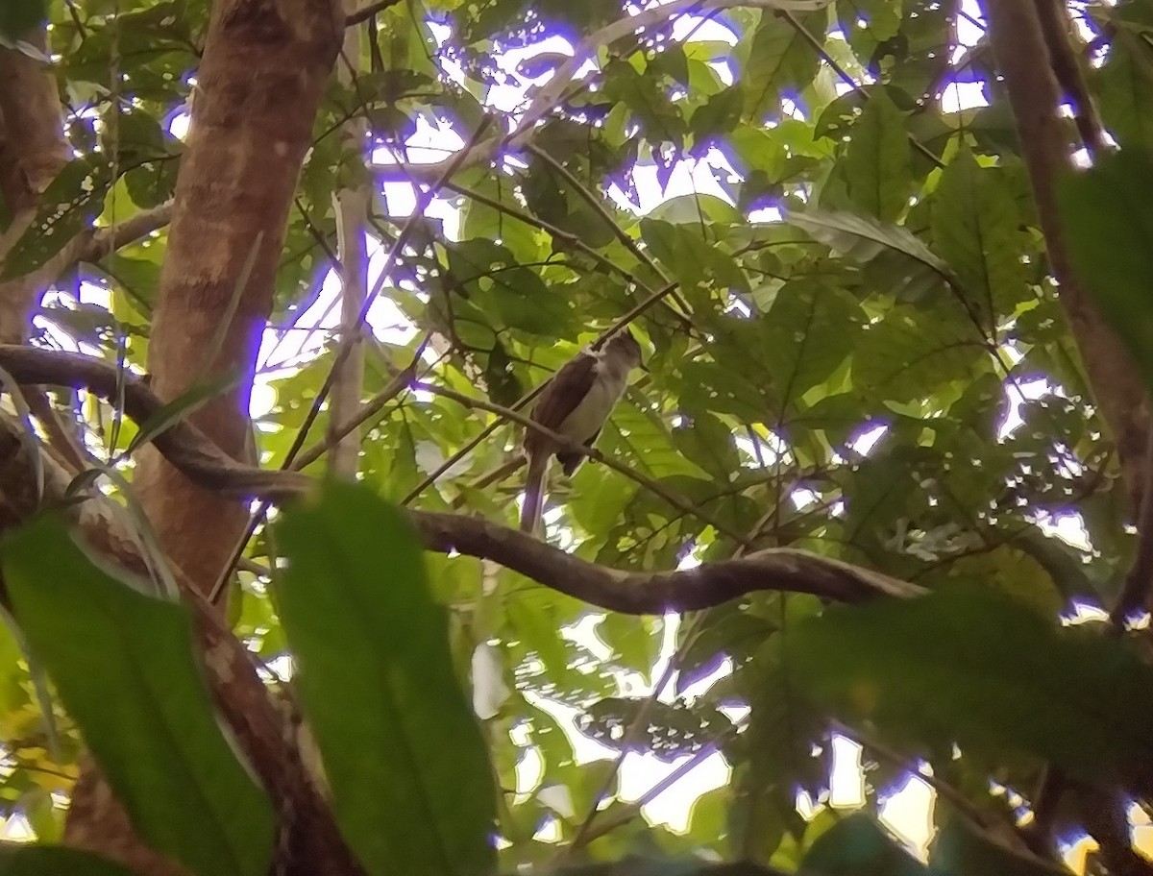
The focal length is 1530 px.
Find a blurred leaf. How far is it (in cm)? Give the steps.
Position in the image: (875, 246)
Edge pixels: (790, 211), (950, 277)
Apparent span = √((950 − 790)² + (277 − 211)²) = 173 px
True span ≈ 15.2 cm
Depth = focal length × true span ÷ apparent span = 1530 × 15.2 ÷ 173 = 134.4 cm
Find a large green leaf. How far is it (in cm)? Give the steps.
Position in the image: (981, 235)
Edge pixels: (958, 157), (1004, 316)
Apparent span = √((1004 − 958)² + (316 − 157)²) = 166 px
True span ≈ 14.3 cm
Depth = focal length × true span ÷ apparent span = 1530 × 14.3 ÷ 166 = 131.8 cm
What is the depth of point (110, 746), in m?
0.934
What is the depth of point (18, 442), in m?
1.133
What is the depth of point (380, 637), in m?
0.912
